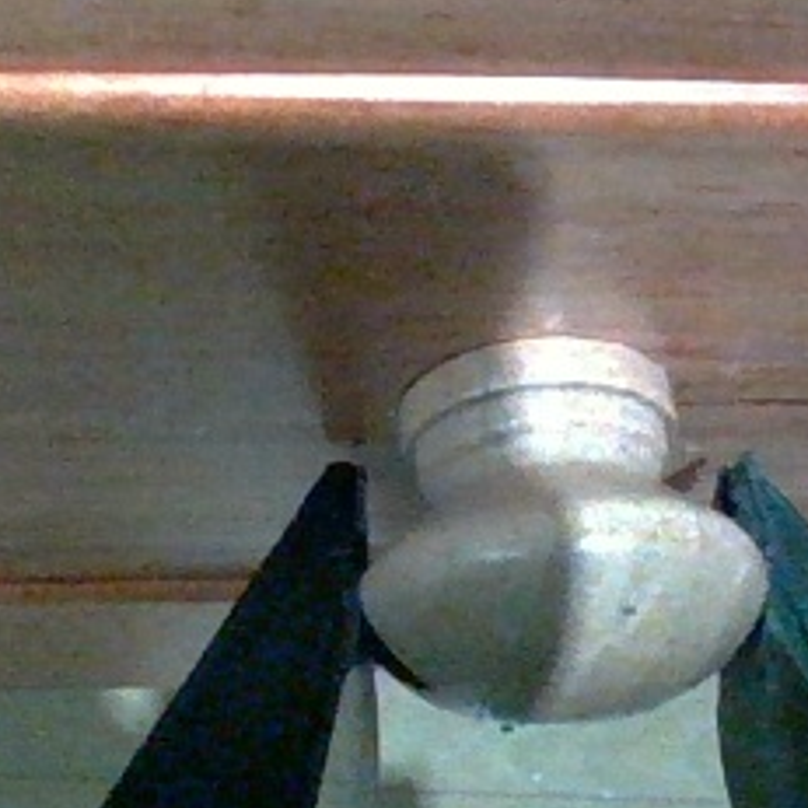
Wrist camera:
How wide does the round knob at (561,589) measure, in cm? Probably around 1.8 centimeters.
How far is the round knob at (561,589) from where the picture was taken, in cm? About 7.5 centimeters from the camera.
